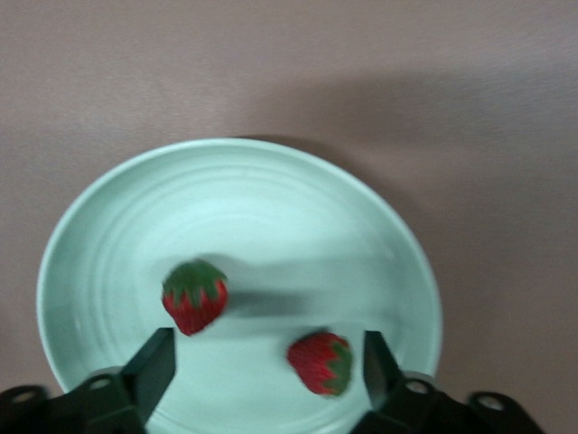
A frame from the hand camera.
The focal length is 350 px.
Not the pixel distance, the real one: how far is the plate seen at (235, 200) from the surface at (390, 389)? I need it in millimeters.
107 millimeters

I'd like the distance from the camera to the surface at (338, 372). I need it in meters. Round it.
0.17 meters

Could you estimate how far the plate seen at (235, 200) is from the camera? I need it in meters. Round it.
0.17 meters

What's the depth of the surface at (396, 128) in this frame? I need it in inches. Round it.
7 inches

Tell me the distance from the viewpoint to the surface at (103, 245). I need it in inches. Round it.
7 inches

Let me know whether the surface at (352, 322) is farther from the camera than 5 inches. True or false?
true

